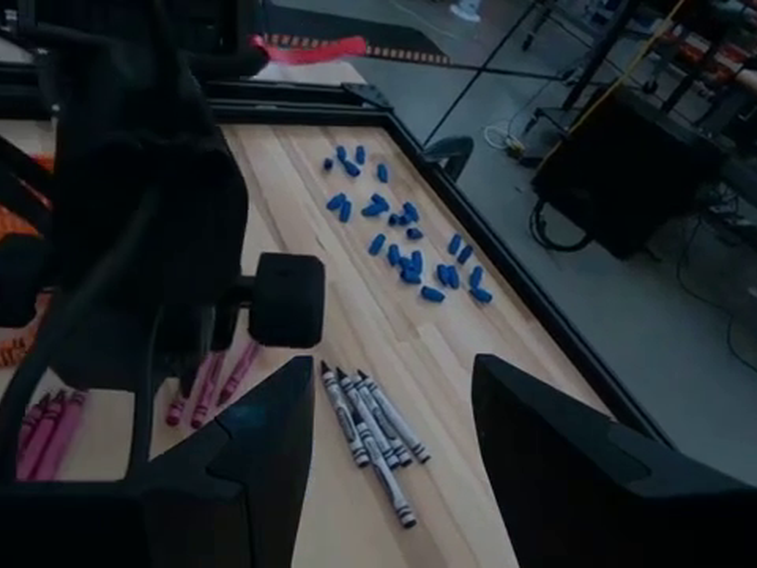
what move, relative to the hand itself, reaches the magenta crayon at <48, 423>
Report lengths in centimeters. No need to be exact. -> left: 20 cm / down: 14 cm / forward: 17 cm
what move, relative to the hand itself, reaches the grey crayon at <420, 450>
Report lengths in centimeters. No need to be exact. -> right: 5 cm / down: 20 cm / forward: 23 cm
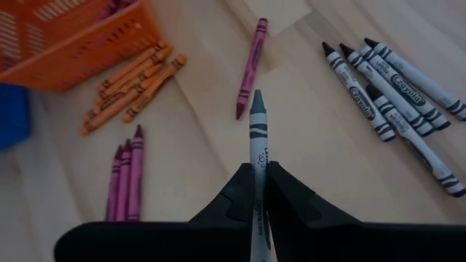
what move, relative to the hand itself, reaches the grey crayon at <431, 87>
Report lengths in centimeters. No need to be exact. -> right: 13 cm / up: 3 cm / forward: 7 cm
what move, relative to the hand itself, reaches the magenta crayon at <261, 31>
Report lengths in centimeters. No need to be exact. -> right: 1 cm / up: 6 cm / forward: 13 cm
